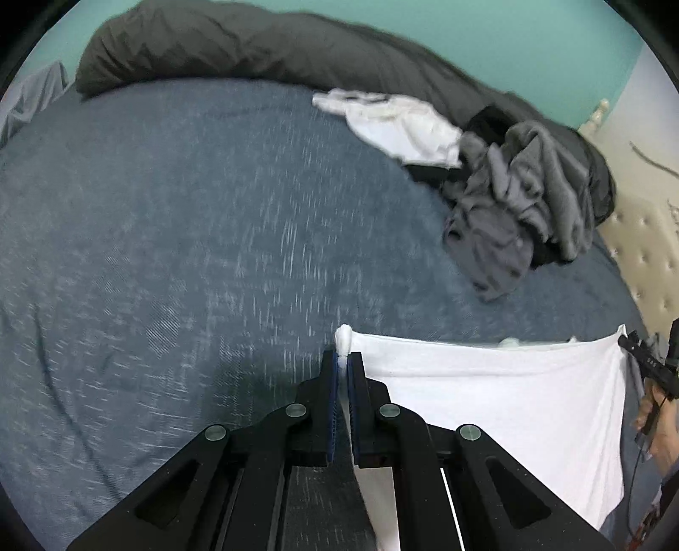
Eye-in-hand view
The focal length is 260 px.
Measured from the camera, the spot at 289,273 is 16.0 cm away.
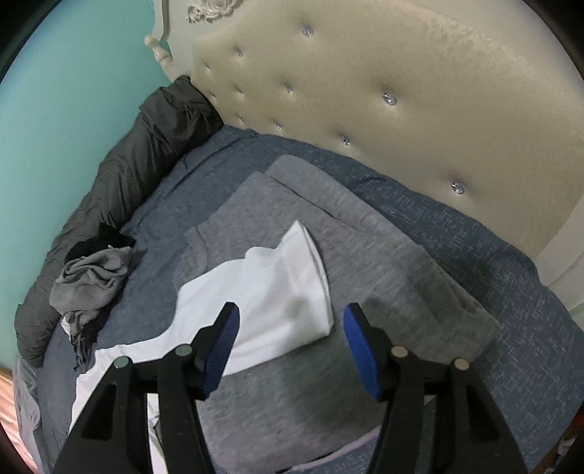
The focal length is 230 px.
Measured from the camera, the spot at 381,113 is 20.0 cm away.
